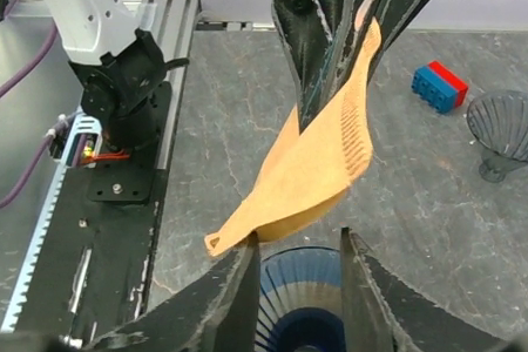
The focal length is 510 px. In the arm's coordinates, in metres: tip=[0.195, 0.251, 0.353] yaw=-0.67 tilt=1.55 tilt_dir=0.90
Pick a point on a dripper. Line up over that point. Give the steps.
Dripper: at (303, 313)
Spot straight below the gripper: (299, 242)
Error right in the image ≈ 0.010 m
Error up in the image ≈ 0.066 m, ignoring height (the point only appears below the landing spot because of the viewpoint)
Image right, in the arm's axes = (cos(yaw), sin(yaw)) = (cos(-0.67), sin(-0.67)) = (0.784, -0.621)
Image up, in the arm's axes = (-sin(yaw), cos(yaw)) = (0.621, 0.784)
Move = error right · image right + error up · image up = 0.010 · (0.784, -0.621) + 0.066 · (0.621, 0.784) = (0.049, 0.046) m
Goal = tip + move = (0.195, 0.251) + (0.049, 0.046) = (0.244, 0.297) m
Distance to move = √(0.049² + 0.046²) = 0.067 m
Lined up to begin with (within 0.02 m)? 0.067 ≥ 0.02, so no
